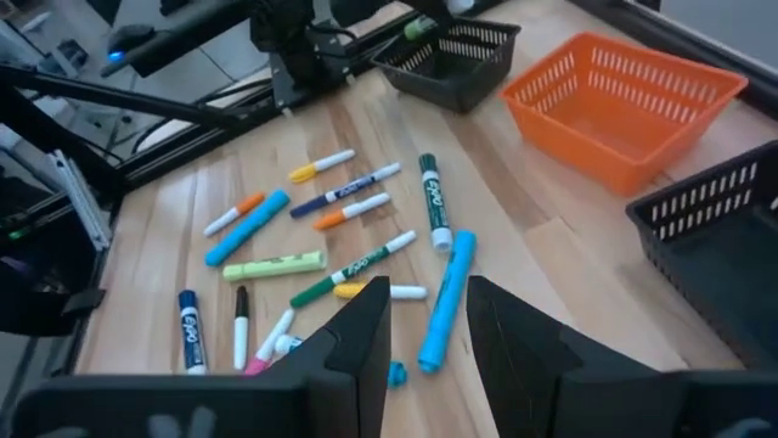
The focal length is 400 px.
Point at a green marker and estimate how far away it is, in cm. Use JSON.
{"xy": [306, 297], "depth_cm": 37.4}
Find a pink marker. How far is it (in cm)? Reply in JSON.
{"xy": [280, 332], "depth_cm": 36.2}
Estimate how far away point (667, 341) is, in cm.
25.8
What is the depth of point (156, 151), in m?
0.643
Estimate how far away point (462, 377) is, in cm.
29.0
